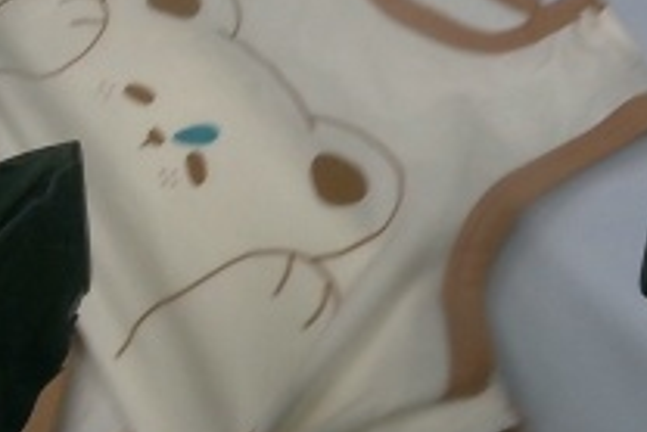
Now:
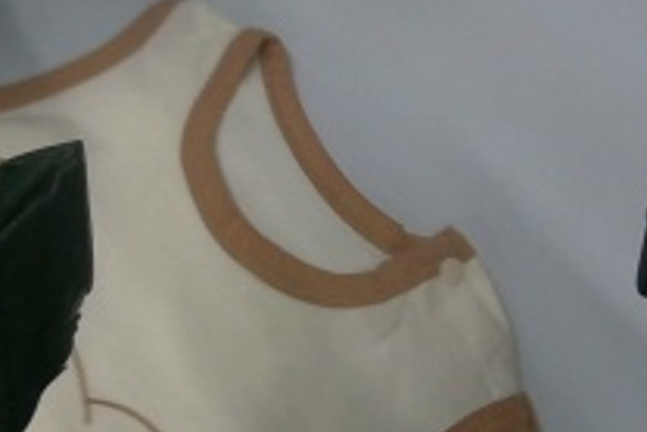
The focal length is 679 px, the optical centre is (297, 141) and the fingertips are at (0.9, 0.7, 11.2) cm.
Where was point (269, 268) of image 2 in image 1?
[433, 30]
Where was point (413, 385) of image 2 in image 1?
[571, 93]
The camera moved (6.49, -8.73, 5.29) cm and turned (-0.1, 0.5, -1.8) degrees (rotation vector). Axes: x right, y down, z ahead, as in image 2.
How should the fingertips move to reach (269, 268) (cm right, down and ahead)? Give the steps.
Same point in image 1: (433, 30)
Lens distortion: small
Corrected for the turn = (433, 30) rotated by (0.1, -0.5, 1.8) degrees = (430, 33)
Shift in y = 33 - 268 = -235 px
Pixels from centre = 33 - 141 = -108 px
Depth = (focal length · move down - pixels from centre · move ahead) / shift = (679 · (-8.73) - (-108) · 5.29) / (-235) = (-5927.67 - (-571.32)) / (-235) = -5356.35 / (-235) = 22.8 cm
Right of the camera = (x - centre x) · depth / focal length = (269 - 297) · 22.8 / 679 = -0.9 cm
Down from the camera = (y - centre y) · depth / focal length = (268 - 141) · 22.8 / 679 = 4.3 cm
From the fingertips = (right, down, depth) - fingertips = (-0.9, 4.3, 22.8) - (0.9, 0.7, 11.2) = (-1.8, 3.6, 11.6) cm
Between the fingers? no
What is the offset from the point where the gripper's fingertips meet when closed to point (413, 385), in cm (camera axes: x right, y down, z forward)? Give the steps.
Same point in image 1: (571, 93)
Lens distortion: small
Corrected for the turn = (571, 93) rotated by (0.1, -0.5, 1.8) degrees = (566, 100)
Shift in y = 100 - 385 = -285 px
Pixels from centre = 100 - 141 = -41 px
Depth = (focal length · move down - pixels from centre · move ahead) / shift = (679 · (-8.73) - (-41) · 5.29) / (-285) = (-5927.67 - (-216.89)) / (-285) = -5710.78 / (-285) = 20.0 cm
Right of the camera = (x - centre x) · depth / focal length = (413 - 297) · 20.0 / 679 = 3.4 cm
Down from the camera = (y - centre y) · depth / focal length = (385 - 141) · 20.0 / 679 = 7.2 cm
From the fingertips = (right, down, depth) - fingertips = (3.4, 7.2, 20.0) - (0.9, 0.7, 11.2) = (2.5, 6.5, 8.8) cm
Between the fingers? no
